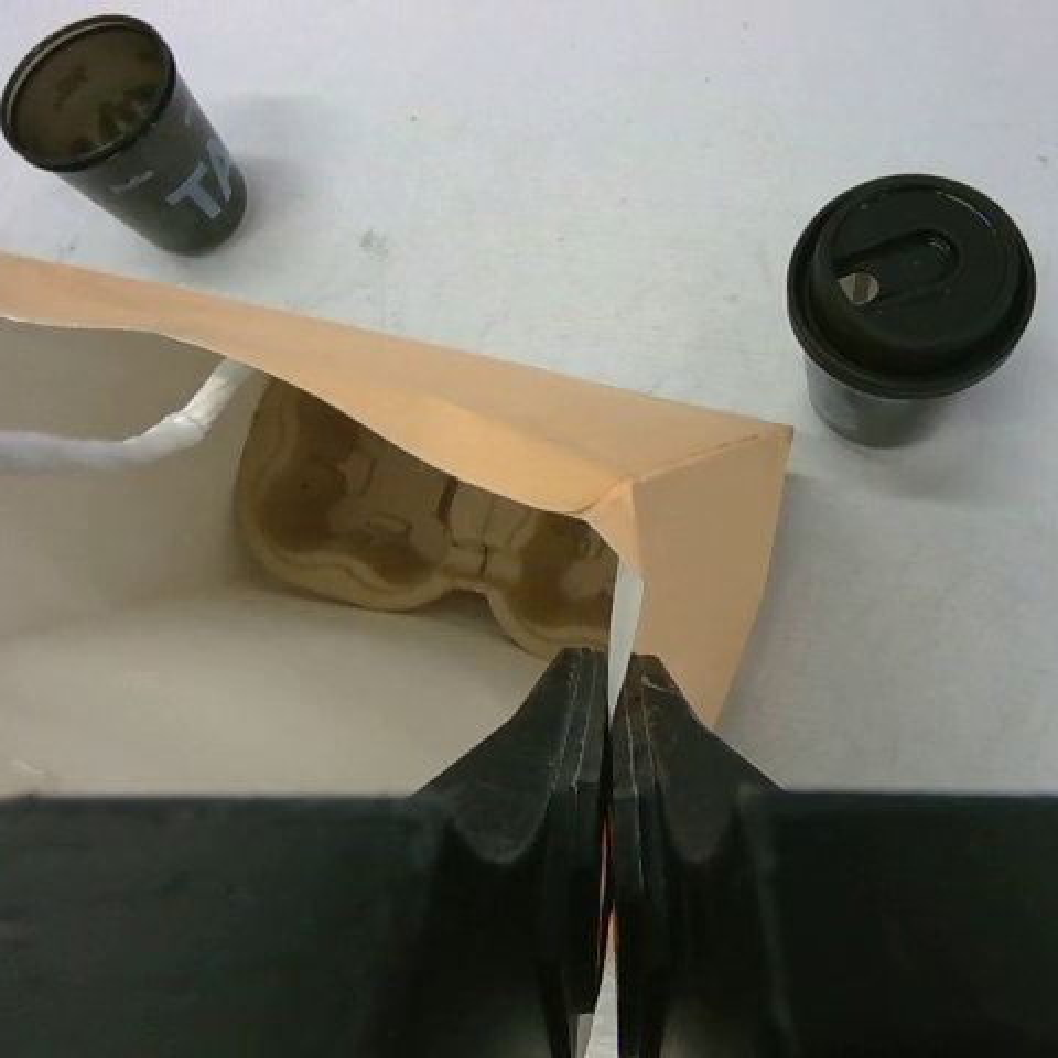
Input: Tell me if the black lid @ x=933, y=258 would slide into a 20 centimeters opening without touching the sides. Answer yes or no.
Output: Yes.
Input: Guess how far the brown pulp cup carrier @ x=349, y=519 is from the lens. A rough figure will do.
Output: Around 36 centimeters.
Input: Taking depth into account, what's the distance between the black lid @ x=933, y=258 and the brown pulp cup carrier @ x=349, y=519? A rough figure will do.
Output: Around 25 centimeters.
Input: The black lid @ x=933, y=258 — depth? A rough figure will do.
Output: Around 31 centimeters.
